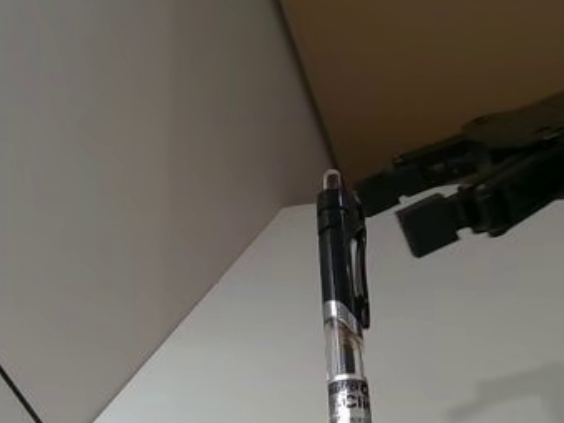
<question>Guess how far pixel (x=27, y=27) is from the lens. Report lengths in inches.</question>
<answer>23.9 inches</answer>
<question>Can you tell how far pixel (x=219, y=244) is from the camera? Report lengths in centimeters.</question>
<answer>79.1 centimeters</answer>
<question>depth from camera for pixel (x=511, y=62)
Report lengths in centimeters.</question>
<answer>71.7 centimeters</answer>
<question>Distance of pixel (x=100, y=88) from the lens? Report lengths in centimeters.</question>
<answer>66.7 centimeters</answer>
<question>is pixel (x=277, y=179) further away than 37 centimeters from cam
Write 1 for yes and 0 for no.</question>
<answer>1</answer>
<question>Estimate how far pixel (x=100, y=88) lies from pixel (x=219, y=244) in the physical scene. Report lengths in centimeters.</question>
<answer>22.9 centimeters</answer>
